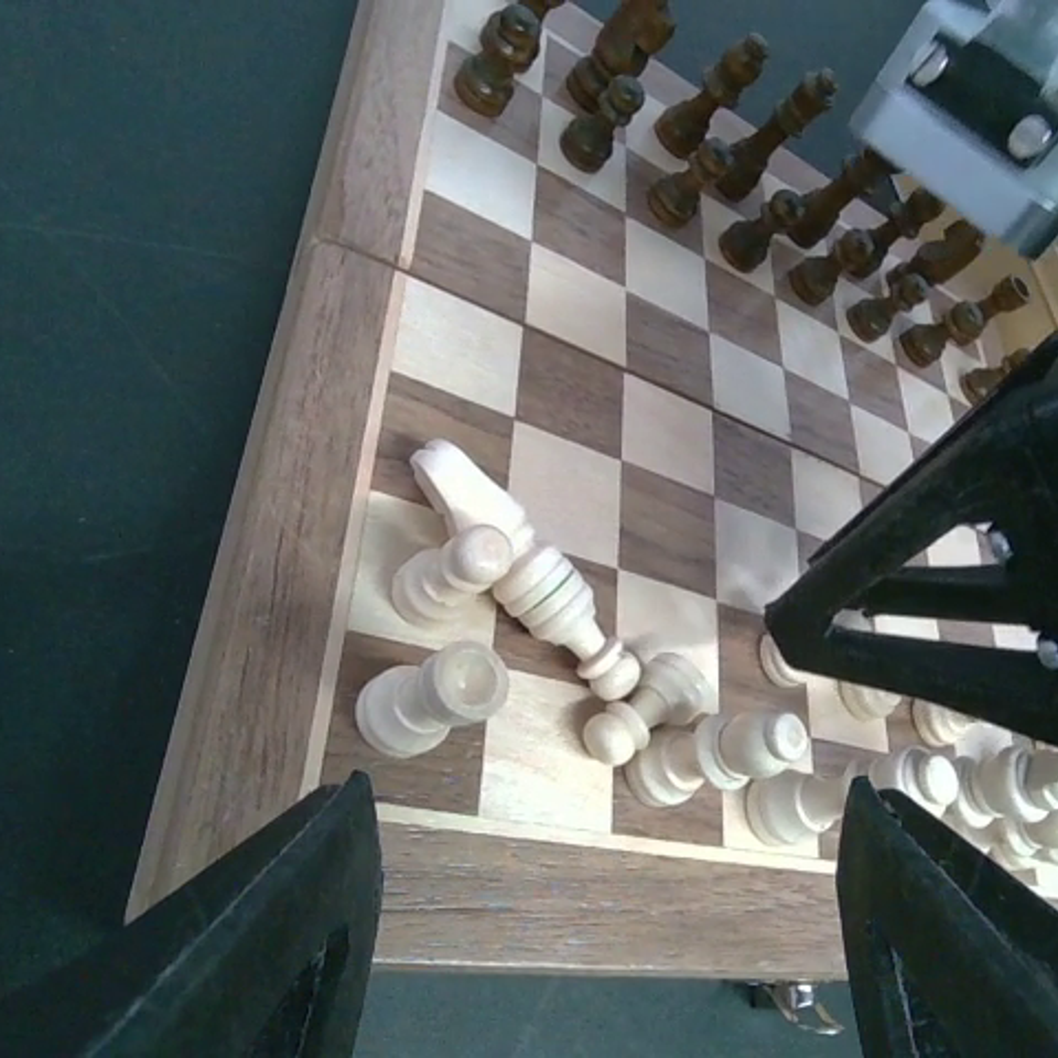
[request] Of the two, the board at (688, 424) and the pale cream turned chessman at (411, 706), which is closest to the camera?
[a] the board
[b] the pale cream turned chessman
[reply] b
